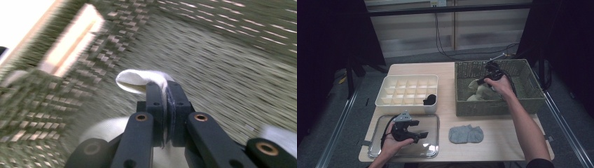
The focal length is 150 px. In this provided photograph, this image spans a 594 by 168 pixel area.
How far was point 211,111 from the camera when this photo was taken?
0.572ft

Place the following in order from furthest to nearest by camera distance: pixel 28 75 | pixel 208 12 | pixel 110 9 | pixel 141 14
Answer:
1. pixel 141 14
2. pixel 208 12
3. pixel 110 9
4. pixel 28 75

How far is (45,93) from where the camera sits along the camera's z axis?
15.9 cm

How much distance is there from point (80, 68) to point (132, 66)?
0.236ft

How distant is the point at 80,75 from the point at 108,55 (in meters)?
0.047

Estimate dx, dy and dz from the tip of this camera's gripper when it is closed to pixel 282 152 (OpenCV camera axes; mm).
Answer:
(37, 17, -61)

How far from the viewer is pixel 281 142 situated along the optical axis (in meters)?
0.147

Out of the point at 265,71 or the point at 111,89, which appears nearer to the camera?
the point at 265,71

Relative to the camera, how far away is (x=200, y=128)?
0.205 feet

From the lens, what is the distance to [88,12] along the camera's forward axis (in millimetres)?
152

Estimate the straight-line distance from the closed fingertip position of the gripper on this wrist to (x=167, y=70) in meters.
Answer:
0.097

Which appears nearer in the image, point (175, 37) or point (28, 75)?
point (28, 75)

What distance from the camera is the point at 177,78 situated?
198 millimetres

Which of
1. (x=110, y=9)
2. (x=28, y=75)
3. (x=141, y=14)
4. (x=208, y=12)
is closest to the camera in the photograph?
(x=28, y=75)

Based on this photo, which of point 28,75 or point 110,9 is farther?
point 110,9

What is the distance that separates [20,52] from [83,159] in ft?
0.402

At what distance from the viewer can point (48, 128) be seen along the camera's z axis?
0.187 metres

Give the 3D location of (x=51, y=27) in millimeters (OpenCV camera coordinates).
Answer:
(-83, -48, 129)

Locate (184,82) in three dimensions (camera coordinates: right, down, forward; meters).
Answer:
(0.045, -0.001, 0.193)

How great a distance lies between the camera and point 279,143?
0.147 m

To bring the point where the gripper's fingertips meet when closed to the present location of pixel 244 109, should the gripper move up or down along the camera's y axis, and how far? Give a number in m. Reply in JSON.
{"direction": "down", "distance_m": 0.022}

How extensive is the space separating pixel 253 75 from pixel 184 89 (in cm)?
7.9

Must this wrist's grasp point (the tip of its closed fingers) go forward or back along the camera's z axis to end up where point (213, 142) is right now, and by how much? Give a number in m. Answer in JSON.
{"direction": "back", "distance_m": 0.058}

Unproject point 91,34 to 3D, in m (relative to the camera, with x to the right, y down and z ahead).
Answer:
(-0.064, -0.055, 0.170)

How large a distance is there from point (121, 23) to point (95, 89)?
99mm

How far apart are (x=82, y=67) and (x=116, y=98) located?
60 millimetres

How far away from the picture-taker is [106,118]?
207 millimetres
